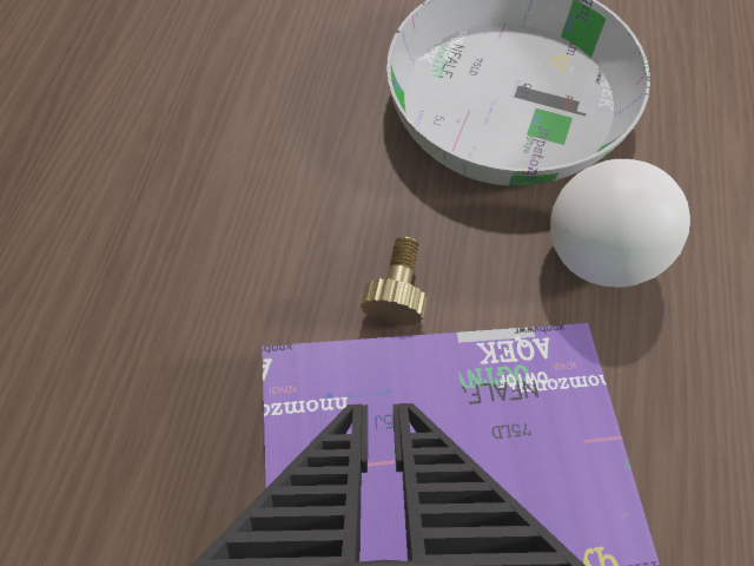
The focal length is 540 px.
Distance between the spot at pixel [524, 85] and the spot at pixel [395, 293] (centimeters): 16.2
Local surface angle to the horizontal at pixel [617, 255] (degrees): 62
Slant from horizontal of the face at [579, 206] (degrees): 52
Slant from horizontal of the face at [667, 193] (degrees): 23
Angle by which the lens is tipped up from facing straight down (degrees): 25
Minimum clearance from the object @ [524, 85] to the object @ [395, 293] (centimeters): 4.7
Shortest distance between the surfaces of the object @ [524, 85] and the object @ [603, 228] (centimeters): 0.8
